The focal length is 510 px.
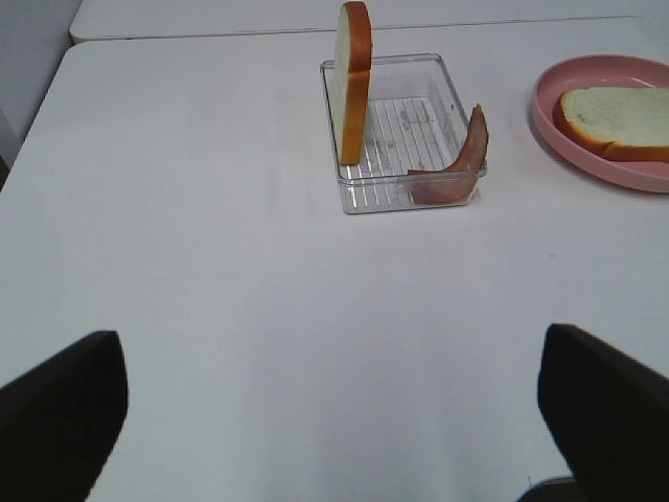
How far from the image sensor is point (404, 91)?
60.0 centimetres

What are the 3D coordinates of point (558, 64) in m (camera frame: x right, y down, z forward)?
(0.260, -0.188, 0.598)

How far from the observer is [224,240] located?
46.7 centimetres

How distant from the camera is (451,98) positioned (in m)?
0.543

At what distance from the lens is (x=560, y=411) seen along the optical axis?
0.369 feet

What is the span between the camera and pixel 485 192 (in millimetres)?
505

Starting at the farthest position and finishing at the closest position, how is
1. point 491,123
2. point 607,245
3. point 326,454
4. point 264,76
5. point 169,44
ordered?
point 169,44
point 264,76
point 491,123
point 607,245
point 326,454

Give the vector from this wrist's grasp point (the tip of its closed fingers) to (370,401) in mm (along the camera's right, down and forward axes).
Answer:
(27, 92, 249)

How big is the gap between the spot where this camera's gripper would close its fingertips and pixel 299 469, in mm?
254

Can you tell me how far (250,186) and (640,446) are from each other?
451 mm

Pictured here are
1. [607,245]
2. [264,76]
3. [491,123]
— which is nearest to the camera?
[607,245]

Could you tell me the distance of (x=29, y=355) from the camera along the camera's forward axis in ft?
1.293

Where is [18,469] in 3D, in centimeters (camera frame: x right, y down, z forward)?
(-4.9, 3.8, 8.1)

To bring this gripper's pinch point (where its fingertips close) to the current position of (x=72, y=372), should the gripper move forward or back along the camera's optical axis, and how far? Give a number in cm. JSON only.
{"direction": "back", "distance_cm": 2.4}

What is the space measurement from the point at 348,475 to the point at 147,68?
52.8cm

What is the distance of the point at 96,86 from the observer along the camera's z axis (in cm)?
61.9

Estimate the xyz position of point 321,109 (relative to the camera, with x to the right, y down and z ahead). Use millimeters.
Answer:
(-12, -136, 592)

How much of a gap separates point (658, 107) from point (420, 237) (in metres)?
0.306

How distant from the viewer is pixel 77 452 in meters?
0.099

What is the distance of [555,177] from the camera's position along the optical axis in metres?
0.519

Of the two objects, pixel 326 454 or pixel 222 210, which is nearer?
pixel 326 454

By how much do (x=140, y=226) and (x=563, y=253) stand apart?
1.251 feet

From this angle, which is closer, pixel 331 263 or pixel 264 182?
pixel 331 263

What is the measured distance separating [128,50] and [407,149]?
391mm

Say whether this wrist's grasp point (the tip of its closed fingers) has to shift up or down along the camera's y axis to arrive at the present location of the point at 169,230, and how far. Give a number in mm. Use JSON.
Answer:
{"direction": "up", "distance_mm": 30}

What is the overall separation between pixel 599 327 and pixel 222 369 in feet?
0.964

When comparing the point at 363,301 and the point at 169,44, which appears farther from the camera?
the point at 169,44
